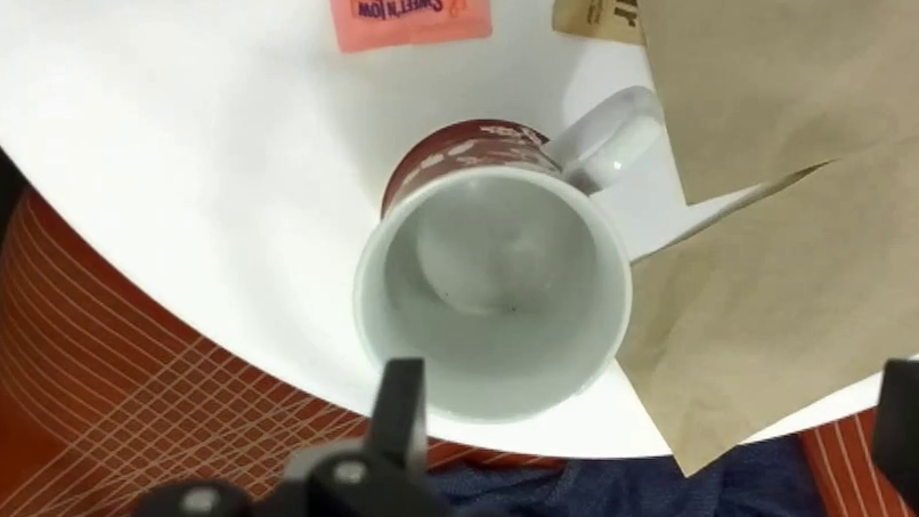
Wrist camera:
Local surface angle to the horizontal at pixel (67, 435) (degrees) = 11
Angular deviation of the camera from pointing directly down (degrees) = 20
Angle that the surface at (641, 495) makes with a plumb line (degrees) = 70
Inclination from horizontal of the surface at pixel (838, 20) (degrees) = 2
